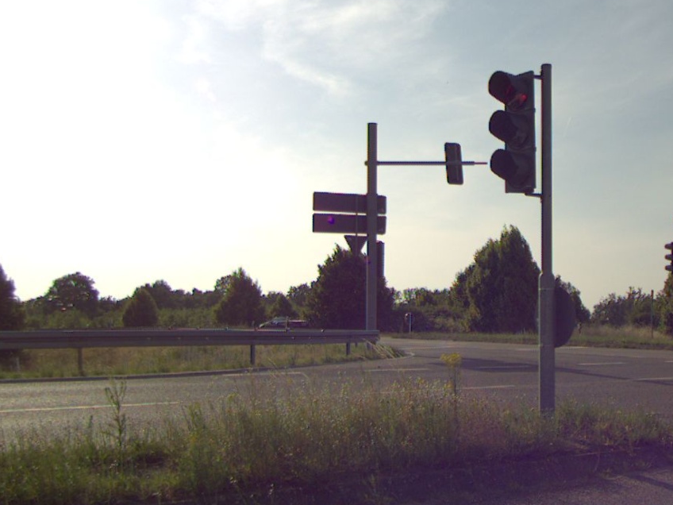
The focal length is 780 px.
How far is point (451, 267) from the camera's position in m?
70.7

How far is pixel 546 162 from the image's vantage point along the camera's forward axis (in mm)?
7677

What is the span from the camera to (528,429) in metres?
6.78

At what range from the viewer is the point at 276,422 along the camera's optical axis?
625 cm

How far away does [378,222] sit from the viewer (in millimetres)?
26459

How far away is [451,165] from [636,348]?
8.85 meters

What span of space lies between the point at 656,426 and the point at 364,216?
18834 millimetres

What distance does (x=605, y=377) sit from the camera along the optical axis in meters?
14.0

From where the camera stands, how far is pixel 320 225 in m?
26.1

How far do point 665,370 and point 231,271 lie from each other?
65.0 meters

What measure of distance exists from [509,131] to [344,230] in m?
18.5

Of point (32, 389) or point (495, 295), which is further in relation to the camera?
point (495, 295)

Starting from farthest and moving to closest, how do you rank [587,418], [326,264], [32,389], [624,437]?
[326,264], [32,389], [587,418], [624,437]

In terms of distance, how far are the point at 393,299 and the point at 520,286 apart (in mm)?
15762

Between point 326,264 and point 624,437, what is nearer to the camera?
point 624,437

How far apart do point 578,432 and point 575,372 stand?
8.19m

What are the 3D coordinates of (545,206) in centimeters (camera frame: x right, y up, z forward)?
(210, 44, 770)

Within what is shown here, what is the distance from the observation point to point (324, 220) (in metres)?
26.1

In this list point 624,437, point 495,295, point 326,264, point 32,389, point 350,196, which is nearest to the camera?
point 624,437

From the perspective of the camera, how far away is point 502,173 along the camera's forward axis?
305 inches

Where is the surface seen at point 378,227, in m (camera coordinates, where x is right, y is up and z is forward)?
(1.46, 0.80, 26.37)

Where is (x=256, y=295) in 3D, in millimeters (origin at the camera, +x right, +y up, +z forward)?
(-7730, -4124, 78261)

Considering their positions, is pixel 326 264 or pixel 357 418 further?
pixel 326 264
